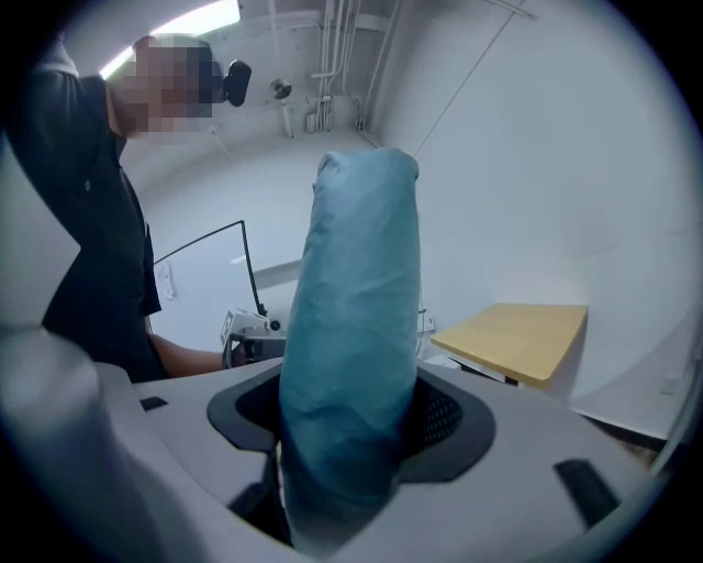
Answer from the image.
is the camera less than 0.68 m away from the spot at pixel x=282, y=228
Nope.
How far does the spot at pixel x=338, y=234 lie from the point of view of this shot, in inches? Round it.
Maybe 3 in.
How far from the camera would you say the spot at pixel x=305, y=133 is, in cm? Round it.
Maybe 158 cm.
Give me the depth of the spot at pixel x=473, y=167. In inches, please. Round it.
About 33 in from the camera.
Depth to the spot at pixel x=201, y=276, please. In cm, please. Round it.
The depth is 92 cm.
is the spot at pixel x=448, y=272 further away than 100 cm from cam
Yep.
